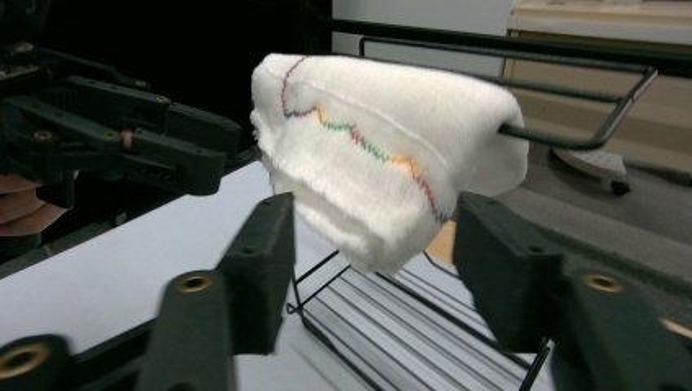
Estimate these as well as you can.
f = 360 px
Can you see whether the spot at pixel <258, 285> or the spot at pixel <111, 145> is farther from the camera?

the spot at pixel <111, 145>

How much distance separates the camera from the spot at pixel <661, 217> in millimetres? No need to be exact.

1366 mm

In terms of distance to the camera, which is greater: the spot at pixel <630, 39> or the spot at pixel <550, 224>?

the spot at pixel <550, 224>

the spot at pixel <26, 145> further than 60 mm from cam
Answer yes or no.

yes

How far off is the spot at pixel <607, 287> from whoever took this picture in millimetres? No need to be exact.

64 mm

